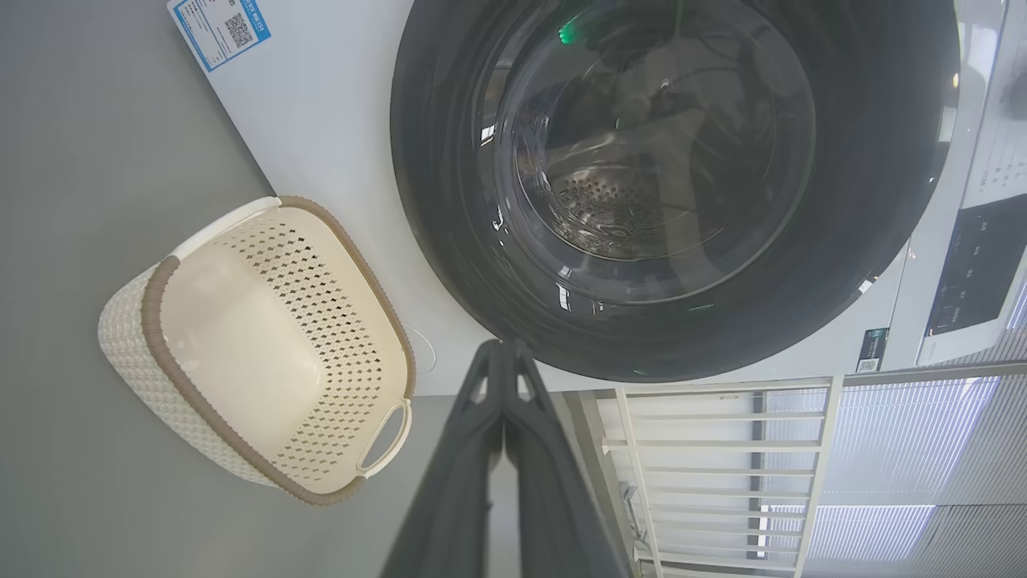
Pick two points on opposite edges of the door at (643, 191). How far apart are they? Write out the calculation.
Physical size: about 43.1 cm
Edges: (399, 191), (921, 191)
Size in pixels = 921 - 399 = 522 px
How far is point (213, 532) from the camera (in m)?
0.380
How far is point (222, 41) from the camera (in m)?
0.375
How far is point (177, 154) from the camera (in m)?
0.408
